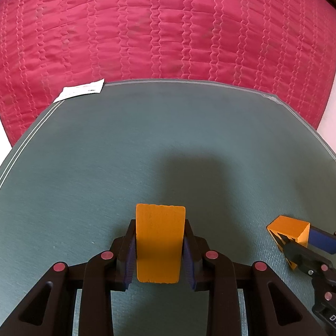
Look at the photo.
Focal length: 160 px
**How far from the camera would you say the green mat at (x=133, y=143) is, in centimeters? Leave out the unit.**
22.3

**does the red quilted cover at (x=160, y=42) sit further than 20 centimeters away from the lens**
yes

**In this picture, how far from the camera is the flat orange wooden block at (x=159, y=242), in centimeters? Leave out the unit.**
9.4

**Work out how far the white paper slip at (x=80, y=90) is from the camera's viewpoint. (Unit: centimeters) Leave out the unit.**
39.5

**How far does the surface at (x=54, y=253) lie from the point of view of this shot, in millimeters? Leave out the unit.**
108

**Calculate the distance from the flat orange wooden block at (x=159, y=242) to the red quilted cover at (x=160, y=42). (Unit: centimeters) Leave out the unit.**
55.3

